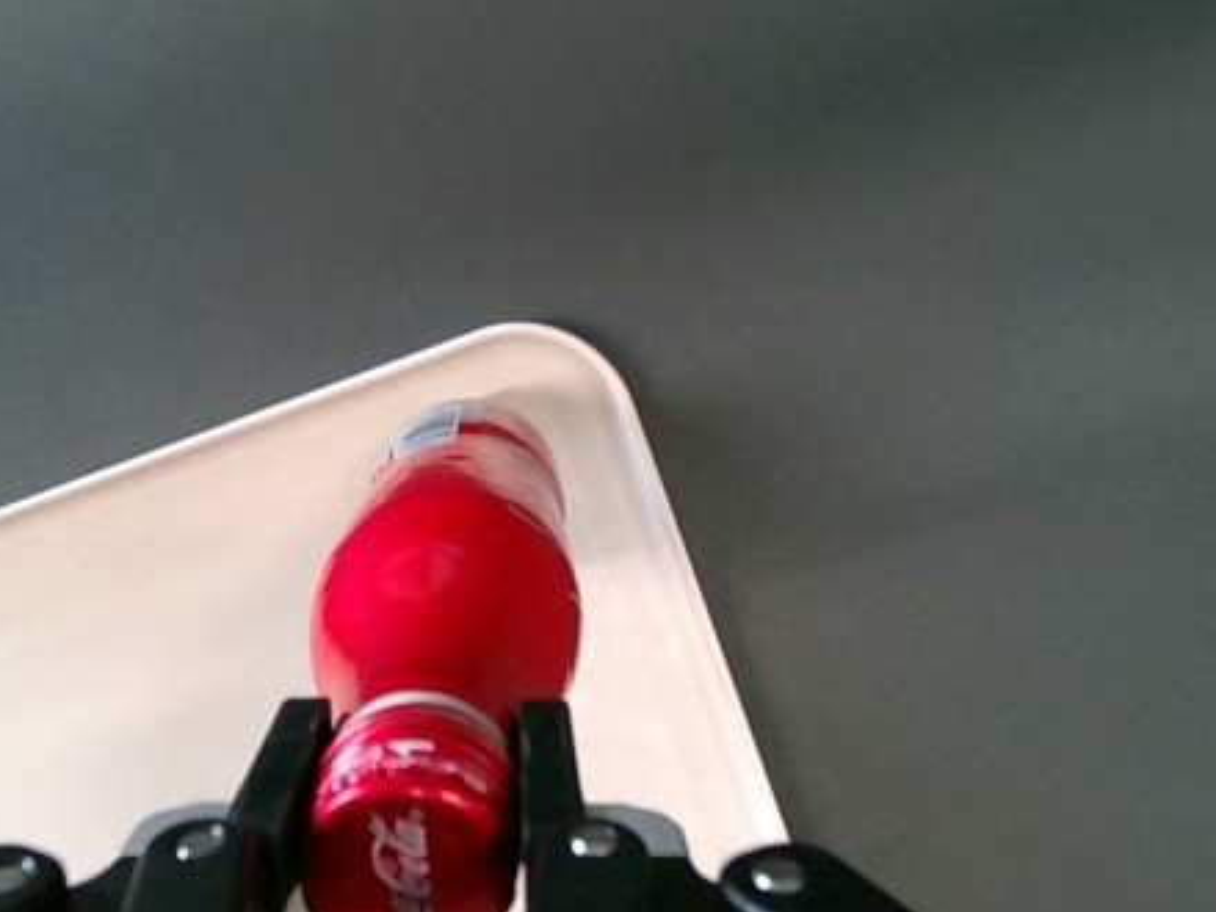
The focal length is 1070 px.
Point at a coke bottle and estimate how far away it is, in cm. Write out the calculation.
Position in the image: (449, 606)
Edges: (315, 682), (561, 688)
Size in the image = √((561 - 315)² + (688 - 682)²) = 246 px
Physical size ≈ 3.8 cm
Distance from the camera = focal length × physical size / size in the image = 1070 × 3.8 / 246 = 16.5 cm
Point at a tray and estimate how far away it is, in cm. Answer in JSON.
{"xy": [62, 667], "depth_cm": 33.8}
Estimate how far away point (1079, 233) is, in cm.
29.9
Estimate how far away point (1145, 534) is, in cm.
30.4
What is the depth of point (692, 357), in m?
0.31
